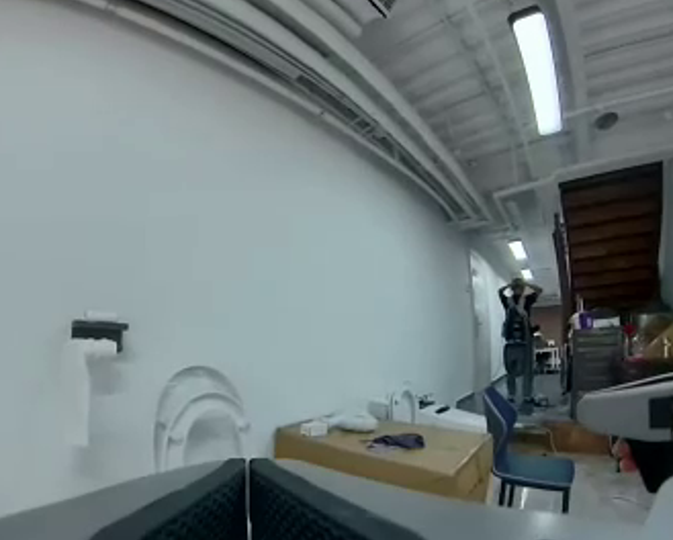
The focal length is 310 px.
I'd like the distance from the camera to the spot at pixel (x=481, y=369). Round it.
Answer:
The camera is 4.4 metres from the spot at pixel (x=481, y=369).
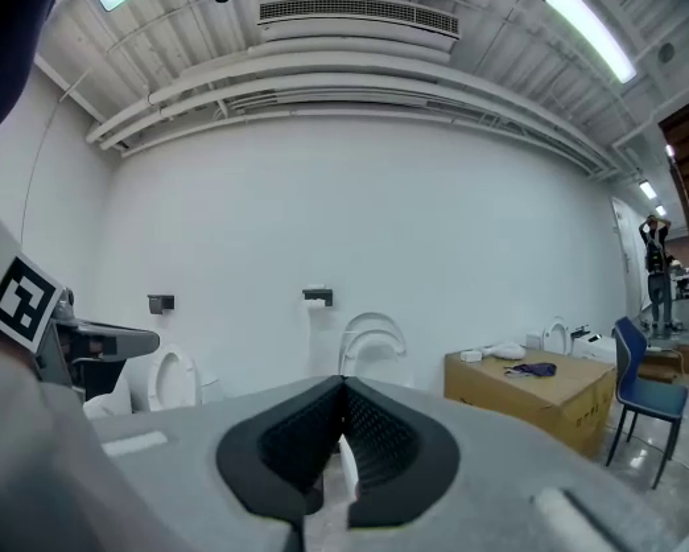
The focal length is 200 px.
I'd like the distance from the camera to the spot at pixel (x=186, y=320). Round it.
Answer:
The camera is 1.2 metres from the spot at pixel (x=186, y=320).
